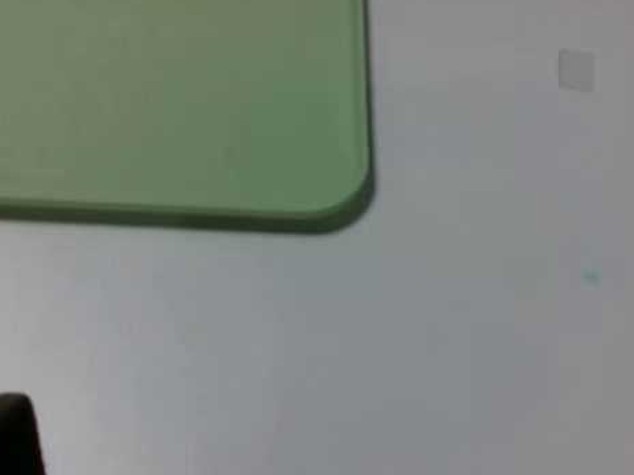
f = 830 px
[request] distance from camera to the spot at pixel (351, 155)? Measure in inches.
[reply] 16.6 in
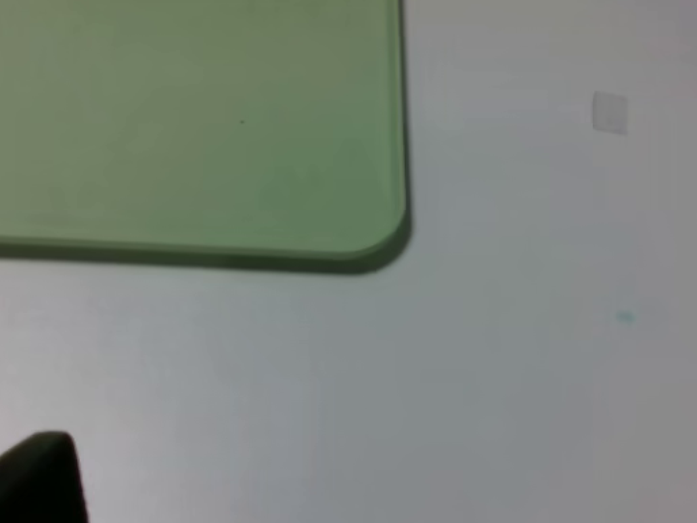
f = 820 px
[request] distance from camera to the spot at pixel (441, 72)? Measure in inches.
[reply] 18.5 in
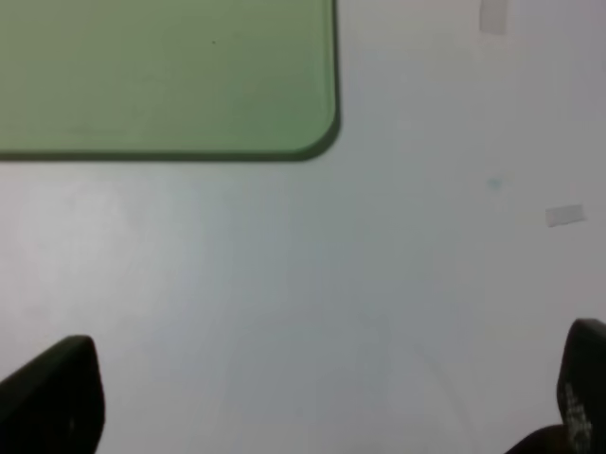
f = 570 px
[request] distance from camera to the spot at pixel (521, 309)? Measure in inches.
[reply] 14.1 in
